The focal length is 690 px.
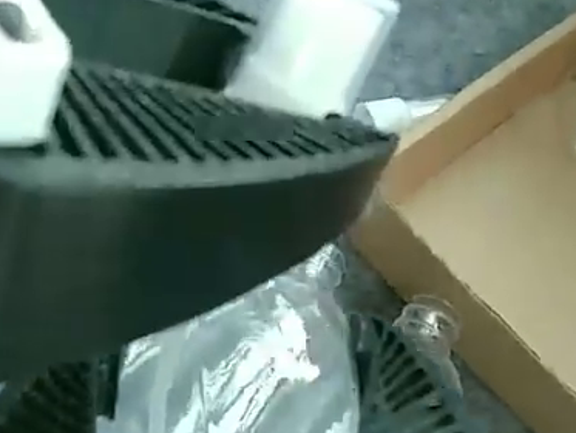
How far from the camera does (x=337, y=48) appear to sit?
92 mm

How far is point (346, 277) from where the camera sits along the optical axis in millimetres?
256

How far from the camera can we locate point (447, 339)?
0.24 metres

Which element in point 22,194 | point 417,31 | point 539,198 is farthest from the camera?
point 417,31

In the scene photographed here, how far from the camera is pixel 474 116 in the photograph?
26.5 cm

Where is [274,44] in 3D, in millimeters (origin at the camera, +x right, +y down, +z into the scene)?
(-2, -23, 93)

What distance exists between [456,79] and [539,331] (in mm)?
120

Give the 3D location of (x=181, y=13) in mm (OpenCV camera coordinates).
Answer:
(-14, -27, 92)

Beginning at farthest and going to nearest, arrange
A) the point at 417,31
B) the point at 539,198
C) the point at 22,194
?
the point at 417,31
the point at 539,198
the point at 22,194

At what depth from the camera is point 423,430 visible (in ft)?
0.32

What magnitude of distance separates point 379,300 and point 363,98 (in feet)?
0.31

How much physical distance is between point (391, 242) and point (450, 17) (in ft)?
0.49

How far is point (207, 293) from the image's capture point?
2.40 inches

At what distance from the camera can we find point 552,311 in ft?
0.84

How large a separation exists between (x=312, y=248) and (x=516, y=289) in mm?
204

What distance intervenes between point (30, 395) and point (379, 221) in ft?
0.51

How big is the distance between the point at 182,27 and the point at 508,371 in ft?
0.56

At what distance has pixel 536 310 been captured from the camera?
0.841ft

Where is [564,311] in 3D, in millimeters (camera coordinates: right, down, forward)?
(99, 34, 257)

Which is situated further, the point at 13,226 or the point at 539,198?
the point at 539,198

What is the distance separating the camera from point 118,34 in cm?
9.1

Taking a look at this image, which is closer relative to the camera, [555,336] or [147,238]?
[147,238]
